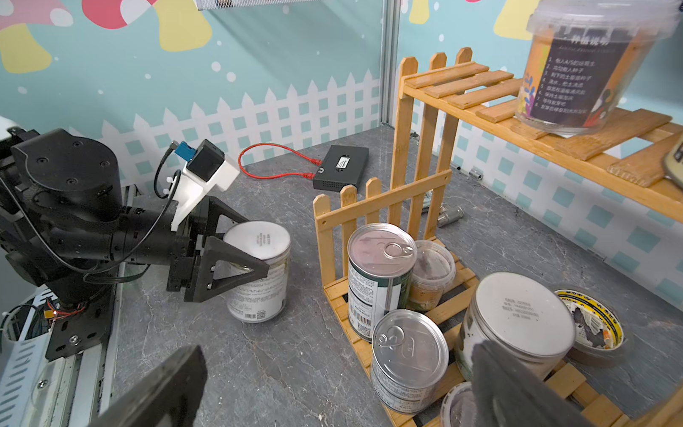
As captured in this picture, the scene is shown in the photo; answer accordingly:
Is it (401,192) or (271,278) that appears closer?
(271,278)

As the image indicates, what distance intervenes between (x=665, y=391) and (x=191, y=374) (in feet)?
1.66

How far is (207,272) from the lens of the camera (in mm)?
293

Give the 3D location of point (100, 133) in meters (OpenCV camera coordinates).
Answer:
(-0.519, -0.160, 0.598)

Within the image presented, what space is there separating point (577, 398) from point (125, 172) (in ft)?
2.92

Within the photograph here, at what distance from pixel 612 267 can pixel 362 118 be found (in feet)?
2.22

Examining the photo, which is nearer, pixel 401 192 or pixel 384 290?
pixel 384 290

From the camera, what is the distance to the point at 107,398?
34.3 centimetres

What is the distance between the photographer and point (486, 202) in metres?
0.60

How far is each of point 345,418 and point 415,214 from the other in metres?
0.27

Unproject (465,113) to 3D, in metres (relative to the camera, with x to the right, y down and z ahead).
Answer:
(0.104, -0.079, 0.240)

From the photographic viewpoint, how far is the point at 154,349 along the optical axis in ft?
1.26

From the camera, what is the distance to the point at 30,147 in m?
0.23

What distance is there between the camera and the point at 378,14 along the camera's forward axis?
2.460ft

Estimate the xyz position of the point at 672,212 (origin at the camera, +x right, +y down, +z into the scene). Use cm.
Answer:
(16.7, 0.0, 14.5)

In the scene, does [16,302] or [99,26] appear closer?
[16,302]

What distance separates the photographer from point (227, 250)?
0.30 m

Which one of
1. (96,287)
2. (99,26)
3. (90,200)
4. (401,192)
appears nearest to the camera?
(90,200)

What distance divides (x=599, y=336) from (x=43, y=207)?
0.63 m

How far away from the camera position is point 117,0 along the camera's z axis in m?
0.51

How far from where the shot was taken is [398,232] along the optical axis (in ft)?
1.09

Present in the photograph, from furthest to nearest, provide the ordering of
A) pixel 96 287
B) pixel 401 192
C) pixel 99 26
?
pixel 99 26 → pixel 96 287 → pixel 401 192

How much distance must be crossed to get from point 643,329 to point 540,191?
26.1 cm
